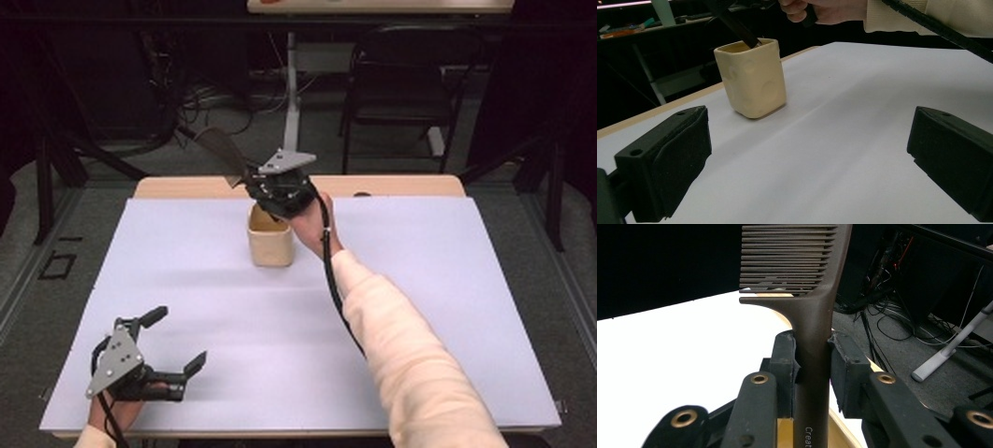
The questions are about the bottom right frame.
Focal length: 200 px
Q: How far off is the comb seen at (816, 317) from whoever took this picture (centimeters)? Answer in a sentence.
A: From where the picture was taken, the comb seen at (816, 317) is about 8 centimeters away.
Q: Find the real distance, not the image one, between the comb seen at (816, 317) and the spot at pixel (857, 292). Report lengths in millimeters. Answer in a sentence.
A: A straight line from the comb seen at (816, 317) to the spot at pixel (857, 292) would be 1511 millimeters long.
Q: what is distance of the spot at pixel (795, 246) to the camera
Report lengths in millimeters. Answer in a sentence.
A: Relative to the camera, the spot at pixel (795, 246) sits at a depth of 79 millimeters.
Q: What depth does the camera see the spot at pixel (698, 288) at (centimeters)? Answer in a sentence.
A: Relative to the camera, the spot at pixel (698, 288) sits at a depth of 61 centimeters.
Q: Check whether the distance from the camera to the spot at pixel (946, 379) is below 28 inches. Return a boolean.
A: false
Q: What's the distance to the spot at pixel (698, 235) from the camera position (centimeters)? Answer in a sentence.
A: The spot at pixel (698, 235) sits 53 centimeters from the camera.
